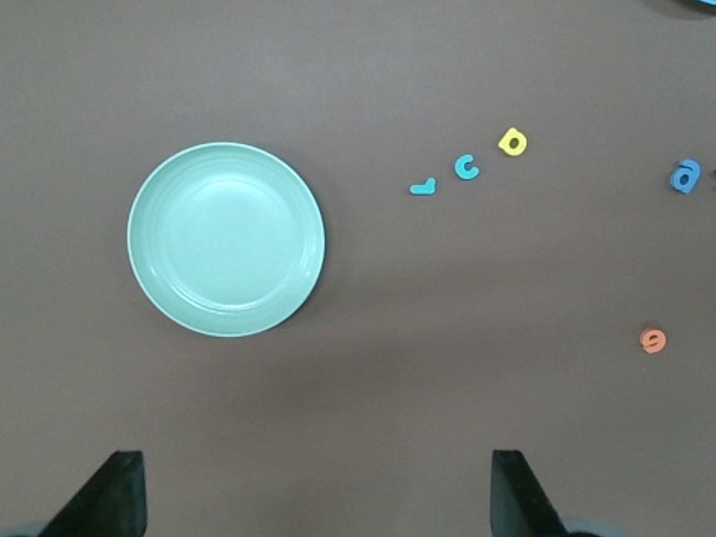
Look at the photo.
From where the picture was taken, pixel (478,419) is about 656mm away.
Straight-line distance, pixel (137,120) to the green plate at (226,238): 150mm.
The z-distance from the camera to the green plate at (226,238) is 607mm.
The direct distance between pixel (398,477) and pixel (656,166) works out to 436mm.
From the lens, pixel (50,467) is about 654mm away.
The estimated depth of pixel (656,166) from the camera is 610mm.
